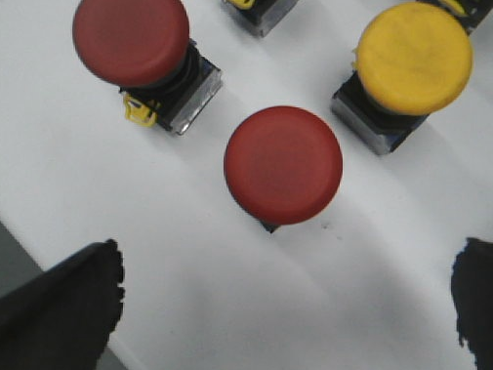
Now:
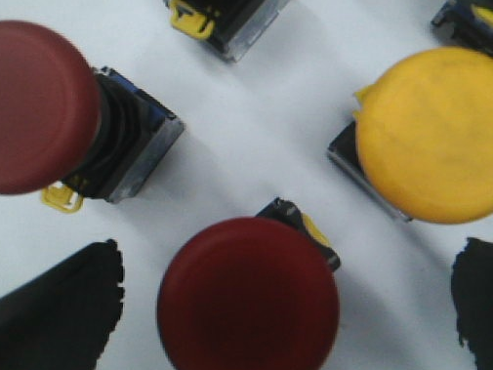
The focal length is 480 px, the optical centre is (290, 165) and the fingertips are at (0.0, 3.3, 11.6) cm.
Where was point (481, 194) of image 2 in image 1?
[435, 91]
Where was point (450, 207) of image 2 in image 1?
[415, 99]
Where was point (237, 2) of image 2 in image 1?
out of view
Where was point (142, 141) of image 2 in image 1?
[197, 82]
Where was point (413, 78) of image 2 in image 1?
[393, 18]
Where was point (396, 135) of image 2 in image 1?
[382, 53]
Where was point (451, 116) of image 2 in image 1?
[416, 43]
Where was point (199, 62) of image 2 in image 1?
[235, 37]
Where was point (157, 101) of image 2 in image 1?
[206, 59]
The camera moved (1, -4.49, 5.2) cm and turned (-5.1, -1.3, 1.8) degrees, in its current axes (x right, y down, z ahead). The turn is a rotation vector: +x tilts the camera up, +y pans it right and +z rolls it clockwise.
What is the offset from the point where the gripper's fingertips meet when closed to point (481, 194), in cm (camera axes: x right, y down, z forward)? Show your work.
Same point in image 1: (435, 91)
Lens distortion: small
Corrected for the turn = (435, 91) rotated by (5.1, 1.3, -1.8) degrees = (447, 41)
Shift in y = 41 - 194 = -153 px
Pixels from centre = 41 - 165 = -124 px
Depth = (focal length * move down - pixels from centre * move ahead) / shift = (480 * (-4.49) - (-124) * 5.2) / (-153) = (-2155.2 - (-644.8)) / (-153) = -1510.4 / (-153) = 9.9 cm
Right of the camera = (x - centre x) * depth / focal length = (481 - 290) * 9.9 / 480 = 3.9 cm
Down from the camera = (y - centre y) * depth / focal length = (194 - 165) * 9.9 / 480 = 0.6 cm
Offset = (right, down, depth) - fingertips = (3.9, 0.6, 9.9) - (0.0, 3.3, 11.6) = (3.9, -2.7, -1.7) cm
If I closed now, would that point be between the fingertips? no
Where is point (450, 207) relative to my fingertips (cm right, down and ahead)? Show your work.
Same point in image 1: (415, 99)
Lens distortion: small
Corrected for the turn = (415, 99) rotated by (5.1, 1.3, -1.8) degrees = (426, 50)
Shift in y = 50 - 207 = -157 px
Pixels from centre = 50 - 165 = -115 px
Depth = (focal length * move down - pixels from centre * move ahead) / shift = (480 * (-4.49) - (-115) * 5.2) / (-157) = (-2155.2 - (-598)) / (-157) = -1557.2 / (-157) = 9.9 cm
Right of the camera = (x - centre x) * depth / focal length = (450 - 290) * 9.9 / 480 = 3.3 cm
Down from the camera = (y - centre y) * depth / focal length = (207 - 165) * 9.9 / 480 = 0.9 cm
Offset = (right, down, depth) - fingertips = (3.3, 0.9, 9.9) - (0.0, 3.3, 11.6) = (3.3, -2.4, -1.7) cm
If I closed now, would that point be between the fingertips? no
